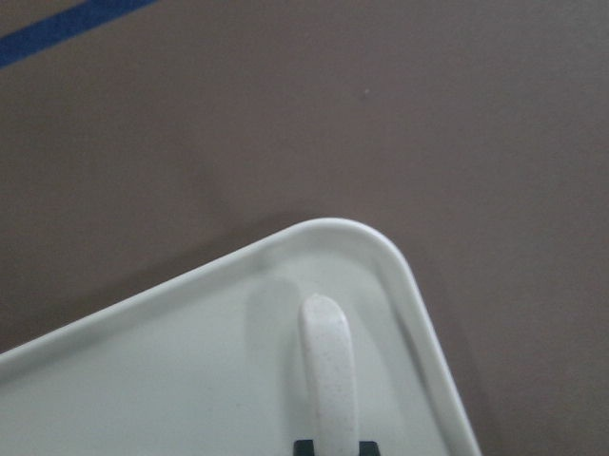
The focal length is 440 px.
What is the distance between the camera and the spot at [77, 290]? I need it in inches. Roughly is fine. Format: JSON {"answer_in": 7}
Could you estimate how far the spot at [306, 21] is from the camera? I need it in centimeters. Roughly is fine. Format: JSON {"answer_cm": 17}
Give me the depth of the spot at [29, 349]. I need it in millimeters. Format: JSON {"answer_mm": 164}
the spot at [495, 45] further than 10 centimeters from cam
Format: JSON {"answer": true}
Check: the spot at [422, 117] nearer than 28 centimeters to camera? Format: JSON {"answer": true}
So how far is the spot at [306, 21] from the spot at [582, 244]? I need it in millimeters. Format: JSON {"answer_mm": 148}
